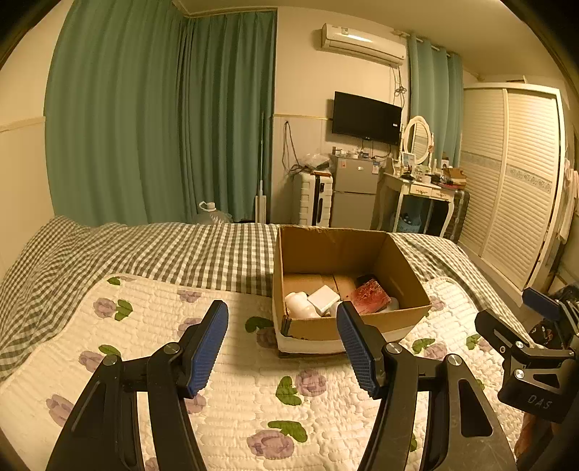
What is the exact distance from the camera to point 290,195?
7.122 feet

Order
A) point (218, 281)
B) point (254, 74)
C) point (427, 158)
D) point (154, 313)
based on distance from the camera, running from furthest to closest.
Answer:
point (427, 158) → point (254, 74) → point (218, 281) → point (154, 313)

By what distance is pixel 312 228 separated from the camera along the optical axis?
37.7 cm

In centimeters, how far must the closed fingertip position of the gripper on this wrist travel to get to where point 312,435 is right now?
18.5

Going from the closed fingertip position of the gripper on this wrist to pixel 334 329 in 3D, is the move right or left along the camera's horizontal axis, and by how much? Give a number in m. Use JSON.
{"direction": "right", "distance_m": 0.062}

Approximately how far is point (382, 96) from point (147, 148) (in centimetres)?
216.2

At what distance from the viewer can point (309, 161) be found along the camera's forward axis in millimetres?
1691

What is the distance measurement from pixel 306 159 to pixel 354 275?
1.557 meters

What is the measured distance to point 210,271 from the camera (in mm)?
409

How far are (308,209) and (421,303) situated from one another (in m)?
1.568

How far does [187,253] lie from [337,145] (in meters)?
1.923

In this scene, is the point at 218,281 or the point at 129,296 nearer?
the point at 129,296

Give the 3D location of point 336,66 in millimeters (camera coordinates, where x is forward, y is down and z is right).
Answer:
(1564, -1733, 531)

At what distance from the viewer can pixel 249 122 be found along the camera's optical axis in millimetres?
1872

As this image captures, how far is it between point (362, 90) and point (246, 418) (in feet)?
7.902

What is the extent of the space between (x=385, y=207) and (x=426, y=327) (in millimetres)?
1977

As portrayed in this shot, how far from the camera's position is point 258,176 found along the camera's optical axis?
212.0cm

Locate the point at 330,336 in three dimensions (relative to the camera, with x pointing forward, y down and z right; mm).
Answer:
(248, 107, 59)

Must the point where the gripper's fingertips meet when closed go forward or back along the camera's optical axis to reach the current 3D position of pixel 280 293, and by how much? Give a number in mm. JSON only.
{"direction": "forward", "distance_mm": 130}

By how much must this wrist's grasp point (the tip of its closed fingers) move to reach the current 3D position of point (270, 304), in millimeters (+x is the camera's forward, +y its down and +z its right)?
(239, 63, -18)

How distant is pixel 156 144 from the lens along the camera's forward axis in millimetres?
1403

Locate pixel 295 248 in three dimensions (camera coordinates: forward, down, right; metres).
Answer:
(0.395, 0.002, 0.026)

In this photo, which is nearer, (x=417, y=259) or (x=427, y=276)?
(x=427, y=276)

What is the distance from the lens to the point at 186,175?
199.1 cm

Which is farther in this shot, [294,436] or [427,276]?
[427,276]

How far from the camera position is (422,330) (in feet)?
1.038

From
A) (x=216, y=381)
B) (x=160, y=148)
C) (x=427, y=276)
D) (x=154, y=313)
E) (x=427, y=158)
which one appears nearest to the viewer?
(x=216, y=381)
